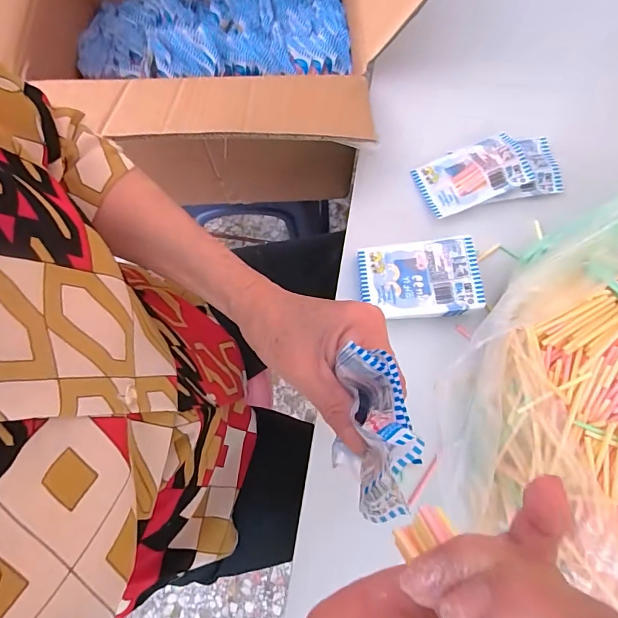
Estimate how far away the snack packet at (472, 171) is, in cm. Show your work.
Edges: (421, 196), (523, 153)
Real size ≈ 11.2 cm
Apparent size = √((523 - 421)² + (196 - 153)²) = 111 px
Focal length ≈ 420 px
Depth = focal length · real size / apparent size = 420 · 11.2 / 111 = 42.4 cm
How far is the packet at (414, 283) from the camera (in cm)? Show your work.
Edges: (359, 288), (480, 273)
Real size ≈ 11.3 cm
Apparent size = √((480 - 359)² + (288 - 273)²) = 122 px
Depth = focal length · real size / apparent size = 420 · 11.3 / 122 = 38.9 cm
